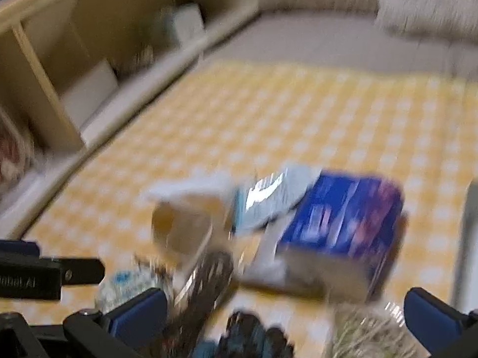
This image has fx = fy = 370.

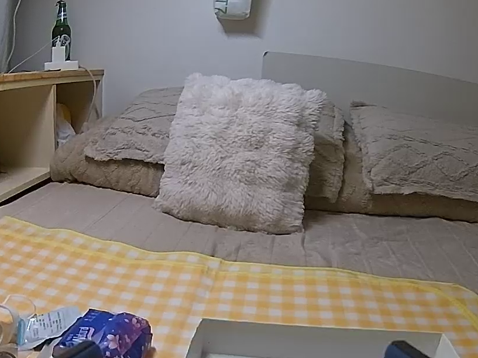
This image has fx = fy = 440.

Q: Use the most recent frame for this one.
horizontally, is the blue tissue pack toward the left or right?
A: Left.
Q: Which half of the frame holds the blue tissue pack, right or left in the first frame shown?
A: Right.
